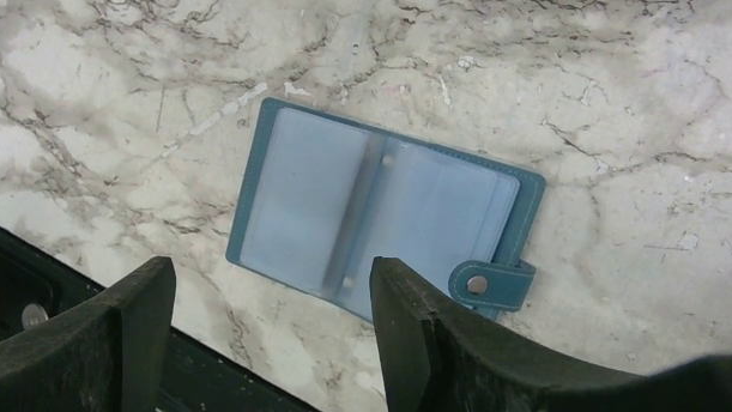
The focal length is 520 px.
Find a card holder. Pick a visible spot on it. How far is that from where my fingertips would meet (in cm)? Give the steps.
Where the fingertips would meet: pixel (273, 268), depth ≈ 14.9 cm
Card holder: pixel (358, 194), depth ≈ 28.1 cm
Forward = object depth - fingertip depth = 28.1 - 14.9 = 13.2 cm
Right of the fingertips ≈ 4.0 cm
Down from the fingertips ≈ -2.4 cm
Total distance = √(forward² + right² + down²) = √(13.2² + 4.0² + (-2.4)²) = 14.0 cm
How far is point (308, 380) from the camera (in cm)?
31.4
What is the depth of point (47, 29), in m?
0.394
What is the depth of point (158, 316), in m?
0.128
